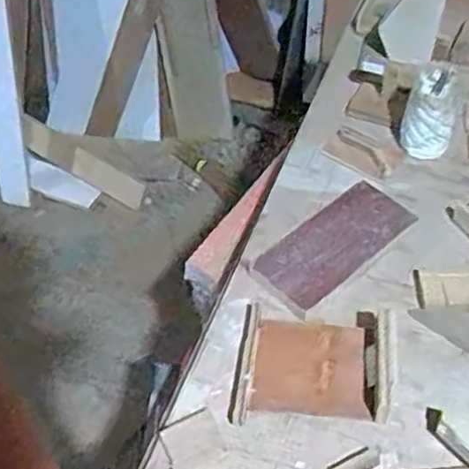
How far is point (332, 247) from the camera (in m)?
0.75
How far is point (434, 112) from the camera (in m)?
0.80
